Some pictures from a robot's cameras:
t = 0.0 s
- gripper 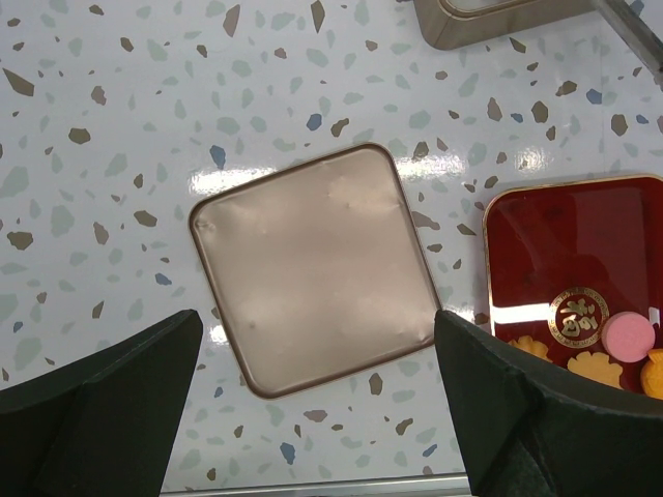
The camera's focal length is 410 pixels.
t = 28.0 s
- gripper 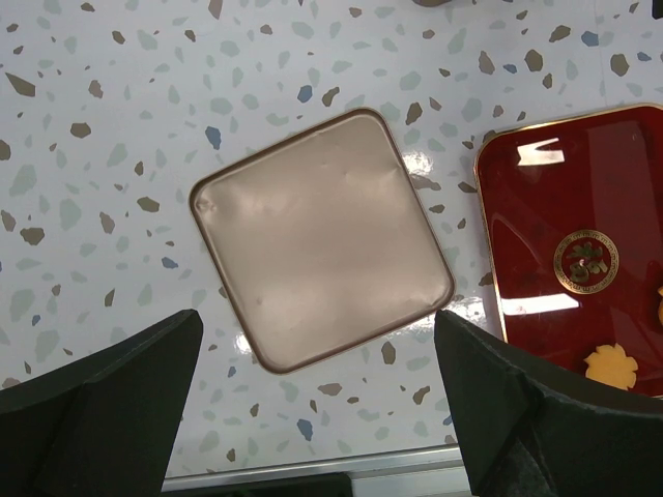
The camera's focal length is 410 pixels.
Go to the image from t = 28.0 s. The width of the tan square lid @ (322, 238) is 19 cm.
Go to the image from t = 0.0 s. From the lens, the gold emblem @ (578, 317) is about 36 cm away.
